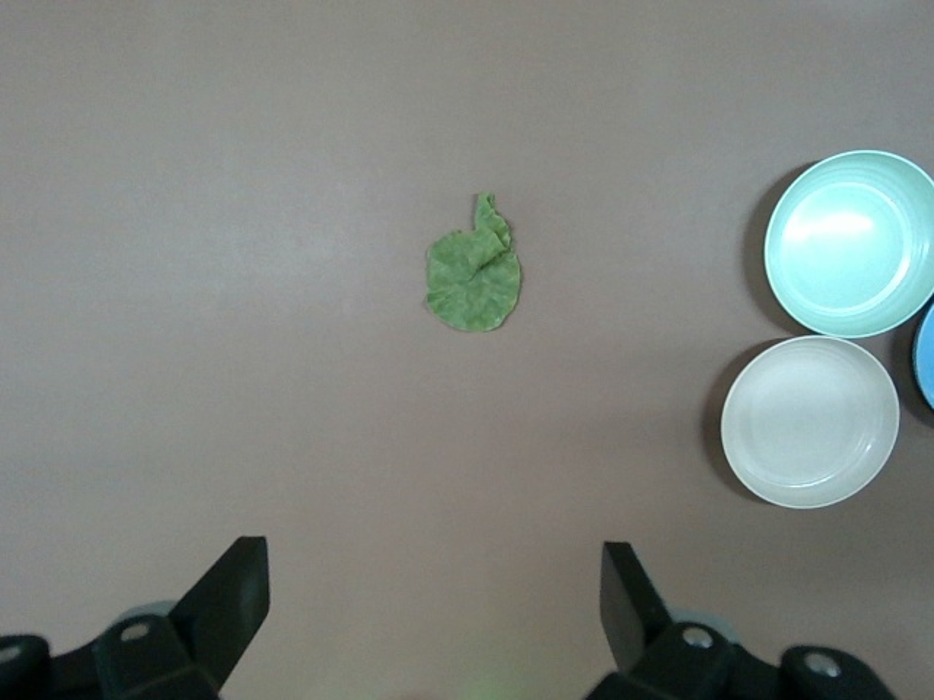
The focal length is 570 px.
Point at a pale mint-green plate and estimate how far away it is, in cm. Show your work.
Location: (851, 226)
Edge pixels: (849, 152), (849, 337)
Size in pixels = 337 - 152 = 185 px
Real size ~ 19.6 cm
Distance from the camera = focal length * real size / size in pixels = 570 * 19.6 / 185 = 60.4 cm
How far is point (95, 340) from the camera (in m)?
0.64
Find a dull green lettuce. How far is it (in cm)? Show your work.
Location: (475, 276)
Edge pixels: (428, 261), (517, 261)
Size in pixels = 517 - 428 = 89 px
Real size ~ 9.8 cm
Distance from the camera = focal length * real size / size in pixels = 570 * 9.8 / 89 = 62.8 cm
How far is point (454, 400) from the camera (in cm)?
64.9
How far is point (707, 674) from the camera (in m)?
0.09
